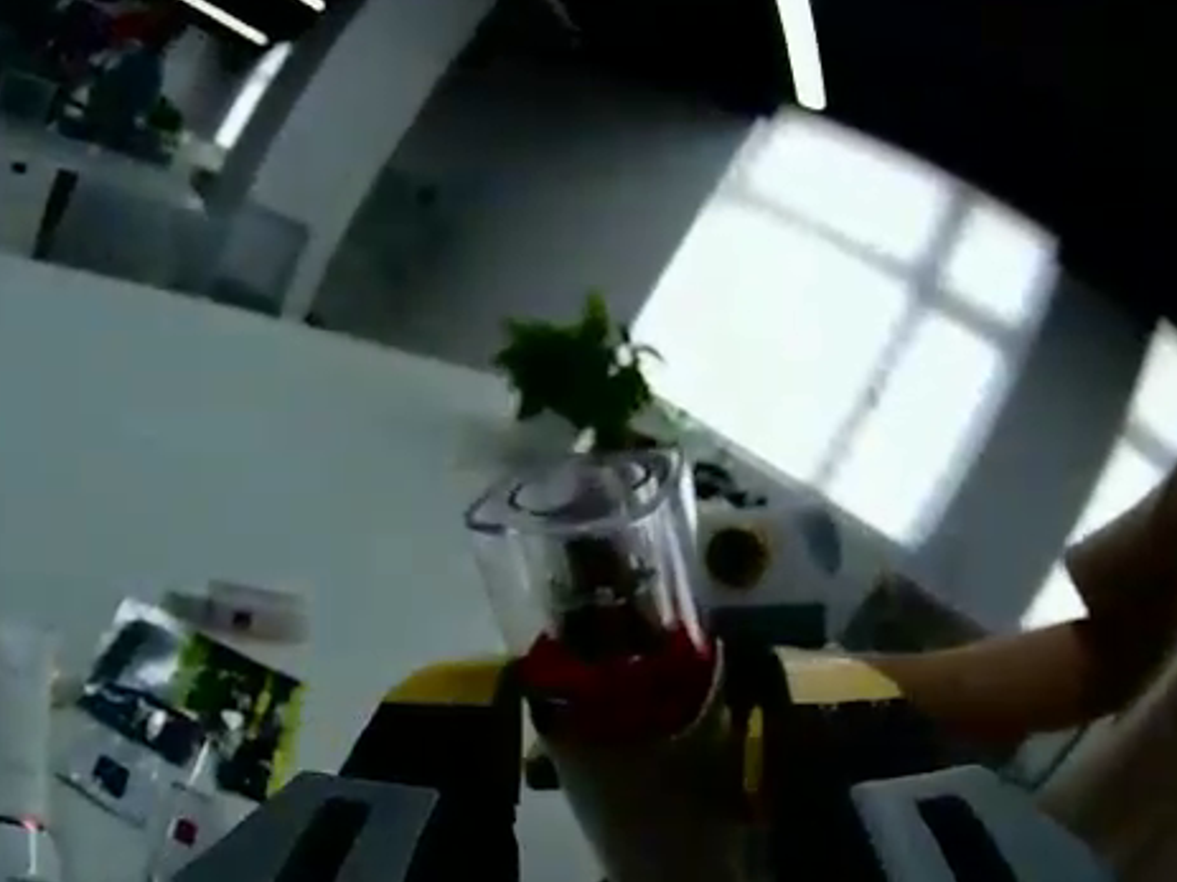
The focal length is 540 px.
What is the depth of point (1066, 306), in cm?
186.9
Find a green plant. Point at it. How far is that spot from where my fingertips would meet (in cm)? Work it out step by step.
Where the fingertips would meet: at (615, 635), depth ≈ 12.4 cm
Green plant: at (578, 372), depth ≈ 109.5 cm
Forward = object depth - fingertip depth = 109.5 - 12.4 = 97.1 cm
Right of the fingertips ≈ -9.4 cm
Down from the fingertips ≈ -16.3 cm
Total distance = sqrt(forward^2 + right^2 + down^2) = sqrt(97.1^2 + (-9.4)^2 + (-16.3)^2) = 98.9 cm
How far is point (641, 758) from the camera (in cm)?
9.4
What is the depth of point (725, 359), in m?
2.437
